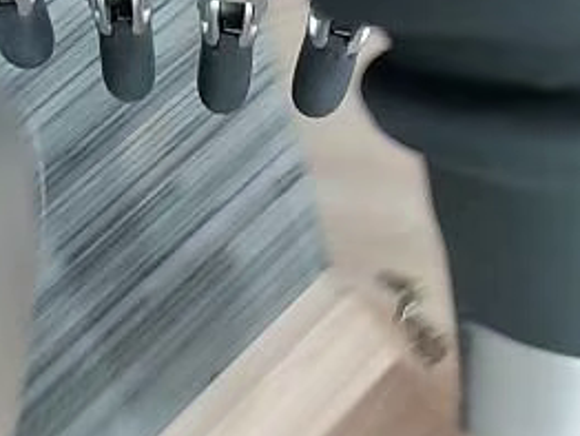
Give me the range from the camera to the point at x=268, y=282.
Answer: 77.9 centimeters.
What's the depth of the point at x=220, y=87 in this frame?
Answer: Estimated at 18.3 centimeters.
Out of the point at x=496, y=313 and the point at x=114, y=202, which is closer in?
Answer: The closer one is the point at x=496, y=313.
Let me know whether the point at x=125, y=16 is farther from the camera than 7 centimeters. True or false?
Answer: true
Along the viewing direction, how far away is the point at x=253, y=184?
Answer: It's 73.1 centimeters away.
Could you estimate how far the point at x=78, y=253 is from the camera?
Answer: Around 65.5 centimeters.
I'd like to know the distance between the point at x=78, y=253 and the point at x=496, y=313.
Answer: 63.6 centimeters or so.
